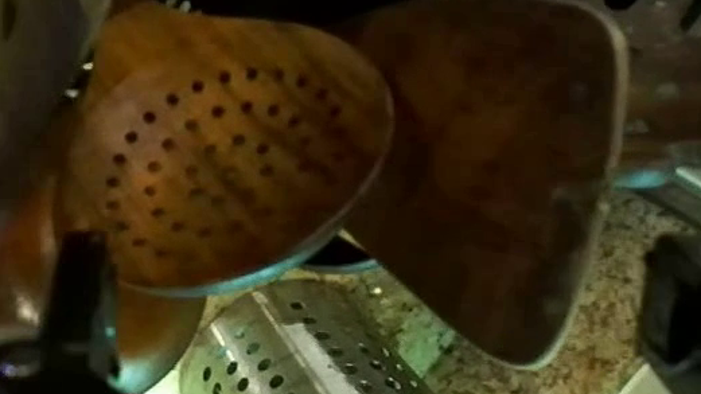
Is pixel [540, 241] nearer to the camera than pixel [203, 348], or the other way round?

Pixel [540, 241] is closer.

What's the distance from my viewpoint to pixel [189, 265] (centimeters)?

Somewhere near 22.0 centimetres.

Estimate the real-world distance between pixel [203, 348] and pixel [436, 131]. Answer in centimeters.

Around 36.9 centimetres, point to point.

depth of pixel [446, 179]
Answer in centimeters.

Somewhere near 22.8 centimetres.

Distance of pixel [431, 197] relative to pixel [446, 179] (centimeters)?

That's roughly 0.6 centimetres.

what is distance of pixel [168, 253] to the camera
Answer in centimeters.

Estimated at 22.1 centimetres.

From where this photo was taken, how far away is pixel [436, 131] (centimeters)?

Roughly 23.0 centimetres from the viewpoint.

